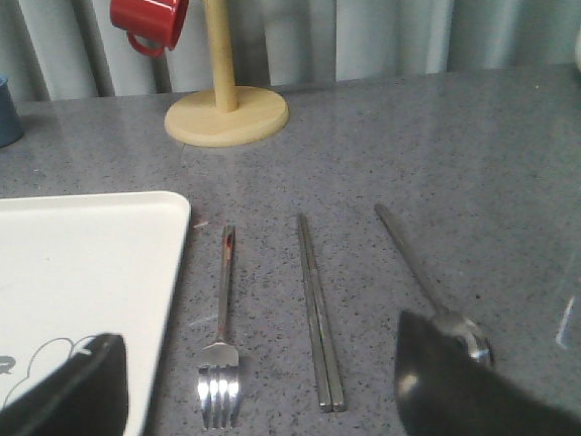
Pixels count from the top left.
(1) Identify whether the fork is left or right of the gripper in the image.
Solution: left
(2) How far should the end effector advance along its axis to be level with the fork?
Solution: 0.155 meters
